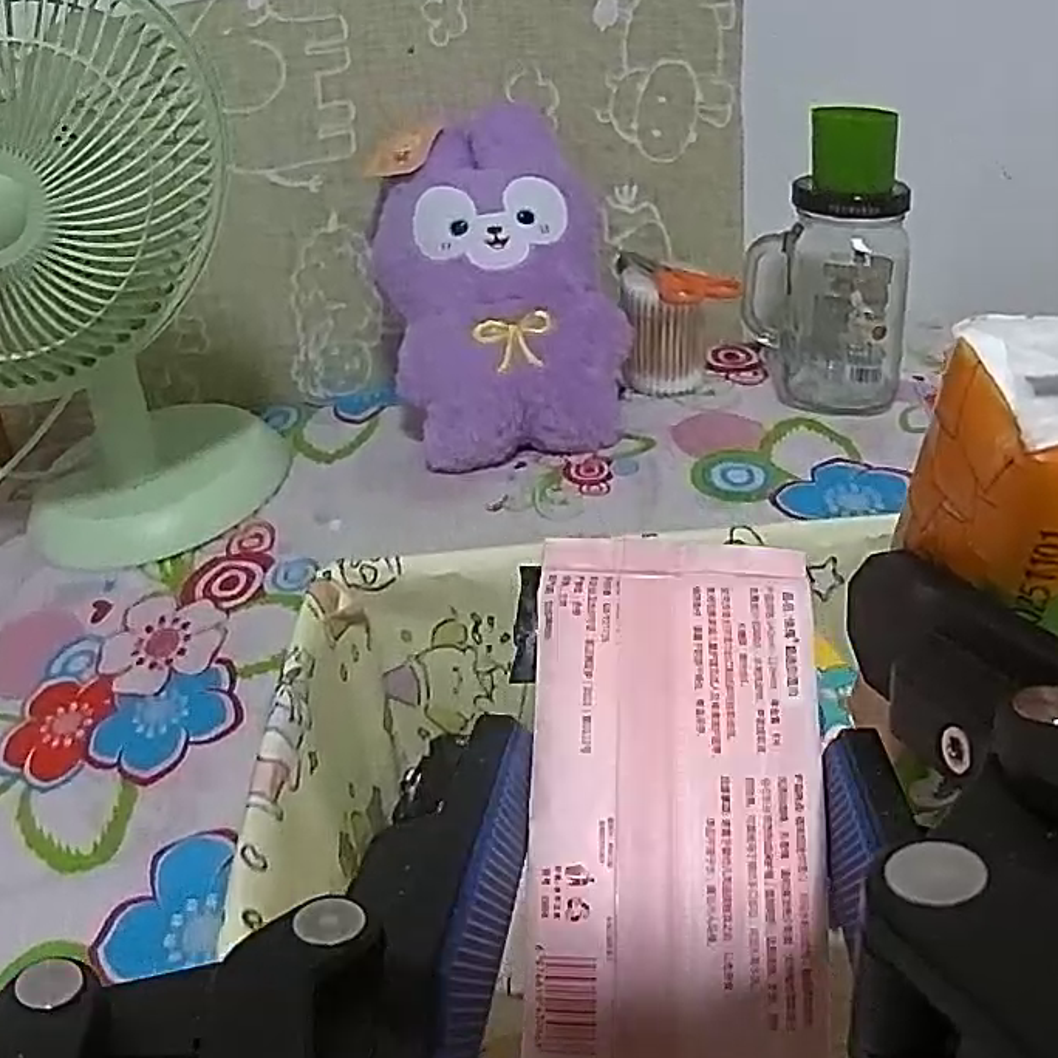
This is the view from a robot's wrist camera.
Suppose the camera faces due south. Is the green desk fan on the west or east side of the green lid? East
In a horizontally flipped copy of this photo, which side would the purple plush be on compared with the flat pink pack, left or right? Right
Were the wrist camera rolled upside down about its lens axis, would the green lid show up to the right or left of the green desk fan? Left
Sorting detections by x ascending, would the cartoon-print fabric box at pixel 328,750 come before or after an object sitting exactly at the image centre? Before
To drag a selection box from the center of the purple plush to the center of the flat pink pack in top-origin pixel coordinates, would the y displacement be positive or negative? Positive
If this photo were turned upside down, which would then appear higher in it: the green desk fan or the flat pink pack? The flat pink pack
